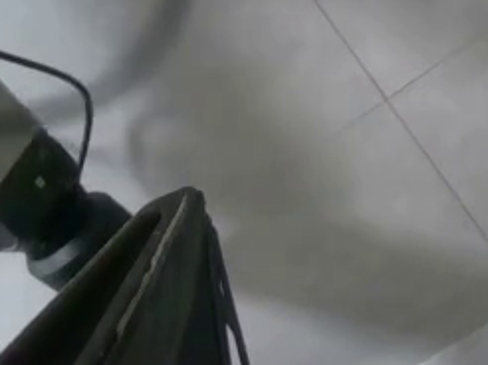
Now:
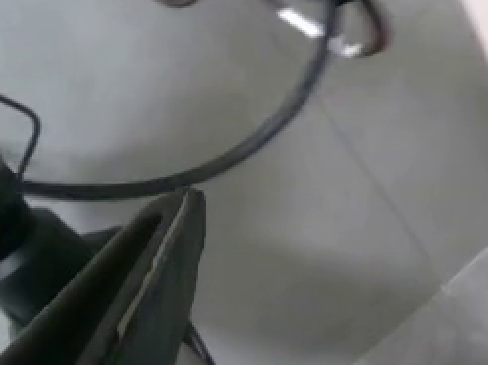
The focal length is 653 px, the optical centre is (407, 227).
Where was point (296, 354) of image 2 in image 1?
[374, 350]
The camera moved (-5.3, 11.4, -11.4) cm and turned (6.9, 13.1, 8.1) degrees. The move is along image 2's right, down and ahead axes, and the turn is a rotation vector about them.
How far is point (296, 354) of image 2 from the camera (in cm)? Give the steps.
Match in image 1: (374, 350)
Lens distortion: small
Corrected for the turn = (374, 350) rotated by (-6.9, -13.1, -8.1) degrees = (242, 455)
Disparity in y = 455 - 354 = 101 px
Pixels from centre = 455 - 227 = 228 px
Depth = (focal length * move down - pixels from centre * move ahead) / disparity = (653 * 11.4 - 228 * (-11.4)) / 101 = (7444.2 - (-2599.2)) / 101 = 10043.4 / 101 = 99.4 cm
